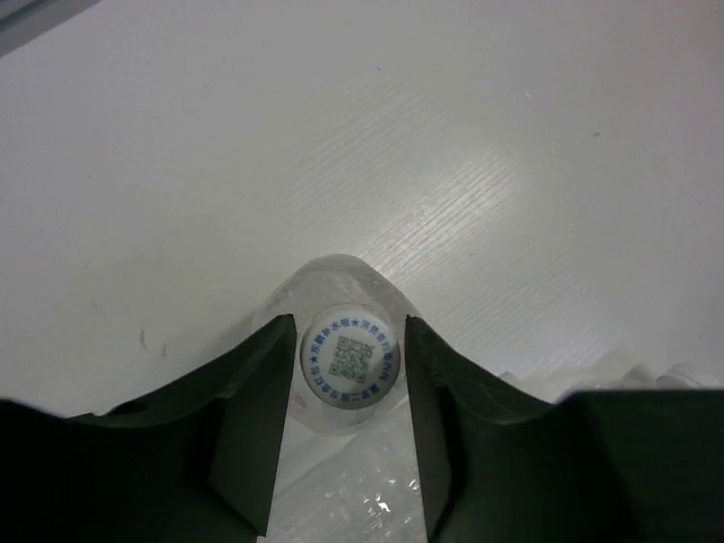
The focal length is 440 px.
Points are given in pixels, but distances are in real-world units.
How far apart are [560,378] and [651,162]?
19.4 cm

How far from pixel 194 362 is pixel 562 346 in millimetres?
273

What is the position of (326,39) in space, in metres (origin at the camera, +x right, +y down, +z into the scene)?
(-0.030, -0.177, 0.334)

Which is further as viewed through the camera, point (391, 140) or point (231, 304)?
point (391, 140)

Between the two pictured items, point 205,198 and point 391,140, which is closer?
point 205,198

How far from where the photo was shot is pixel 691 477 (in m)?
0.03

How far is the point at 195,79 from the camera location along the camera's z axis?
0.32 m

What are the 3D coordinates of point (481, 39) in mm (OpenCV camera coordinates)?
(91, -185, 350)

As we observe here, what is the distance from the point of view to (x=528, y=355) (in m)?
0.34

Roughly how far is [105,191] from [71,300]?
3.05 inches

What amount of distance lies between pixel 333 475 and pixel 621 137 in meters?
0.35

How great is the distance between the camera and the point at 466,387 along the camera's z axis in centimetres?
8.5

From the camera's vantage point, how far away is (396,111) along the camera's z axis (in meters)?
0.34

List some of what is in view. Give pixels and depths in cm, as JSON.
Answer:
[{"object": "white cap", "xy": [352, 358], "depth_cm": 12.6}]

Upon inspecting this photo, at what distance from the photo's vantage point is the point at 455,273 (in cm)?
33.3

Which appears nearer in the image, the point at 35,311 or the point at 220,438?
the point at 220,438

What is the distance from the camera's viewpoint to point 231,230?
314 millimetres

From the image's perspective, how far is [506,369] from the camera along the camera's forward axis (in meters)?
0.33
